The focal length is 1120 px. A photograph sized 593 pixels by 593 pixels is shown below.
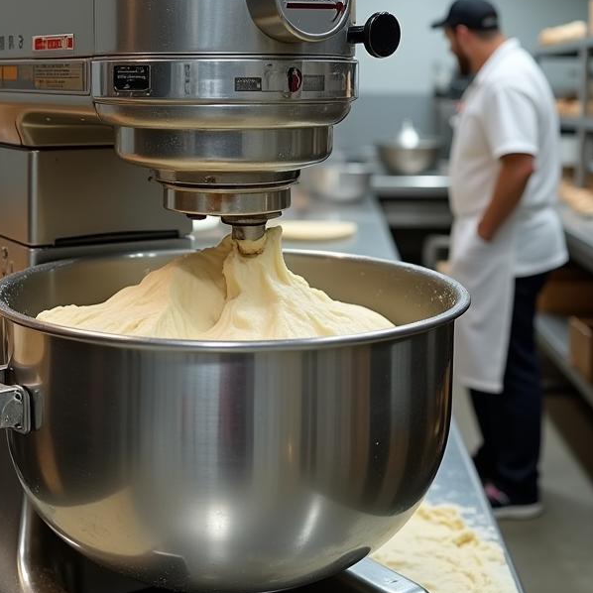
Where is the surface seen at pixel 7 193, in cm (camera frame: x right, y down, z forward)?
(-31, -11, 118)

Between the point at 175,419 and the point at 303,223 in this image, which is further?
the point at 303,223

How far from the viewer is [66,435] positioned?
2.91 ft

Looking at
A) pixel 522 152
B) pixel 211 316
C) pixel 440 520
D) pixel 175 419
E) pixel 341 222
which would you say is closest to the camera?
pixel 175 419

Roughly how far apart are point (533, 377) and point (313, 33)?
2799 millimetres

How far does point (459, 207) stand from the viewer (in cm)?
359

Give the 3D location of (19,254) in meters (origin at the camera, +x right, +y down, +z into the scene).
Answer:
(-0.29, -0.04, 1.17)

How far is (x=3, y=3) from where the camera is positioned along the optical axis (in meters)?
1.06

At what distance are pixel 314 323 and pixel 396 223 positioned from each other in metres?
5.37

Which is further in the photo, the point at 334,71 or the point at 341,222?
the point at 341,222

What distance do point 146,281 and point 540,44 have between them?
609 centimetres

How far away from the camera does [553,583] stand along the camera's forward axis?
310 centimetres

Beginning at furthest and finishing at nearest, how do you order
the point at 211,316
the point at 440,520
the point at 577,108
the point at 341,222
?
the point at 577,108, the point at 341,222, the point at 440,520, the point at 211,316

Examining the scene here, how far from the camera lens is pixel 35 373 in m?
0.91

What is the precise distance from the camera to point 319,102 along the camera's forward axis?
0.95 metres

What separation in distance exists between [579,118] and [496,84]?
2373 millimetres

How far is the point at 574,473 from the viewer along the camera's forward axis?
401cm

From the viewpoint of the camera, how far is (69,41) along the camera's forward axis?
97 cm

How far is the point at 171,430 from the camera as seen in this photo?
0.83 meters

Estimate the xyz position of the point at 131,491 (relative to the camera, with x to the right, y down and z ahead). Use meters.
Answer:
(-0.13, 0.15, 0.86)

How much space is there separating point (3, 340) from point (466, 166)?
102 inches

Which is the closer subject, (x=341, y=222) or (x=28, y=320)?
(x=28, y=320)

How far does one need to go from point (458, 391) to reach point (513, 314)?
1490mm
